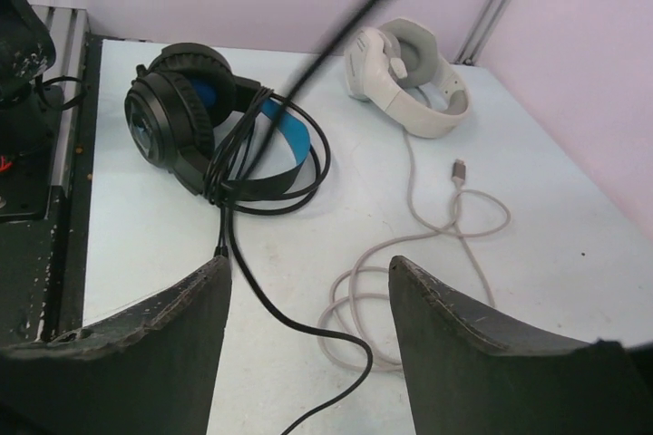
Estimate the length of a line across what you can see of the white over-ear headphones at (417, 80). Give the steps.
Real size ≈ 19.9 cm
Opposite edges: (353, 40), (468, 112)
Size in pixels = sqrt((468 - 353)^2 + (112 - 40)^2) = 136 px
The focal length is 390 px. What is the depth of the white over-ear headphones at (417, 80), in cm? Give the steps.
Depth = focal length * real size / size in pixels = 390 * 19.9 / 136 = 57.1 cm
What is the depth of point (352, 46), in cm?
57.3
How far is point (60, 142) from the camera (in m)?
0.417
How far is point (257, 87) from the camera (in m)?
0.468
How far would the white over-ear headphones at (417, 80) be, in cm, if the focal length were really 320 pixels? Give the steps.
Depth = focal length * real size / size in pixels = 320 * 19.9 / 136 = 46.8 cm
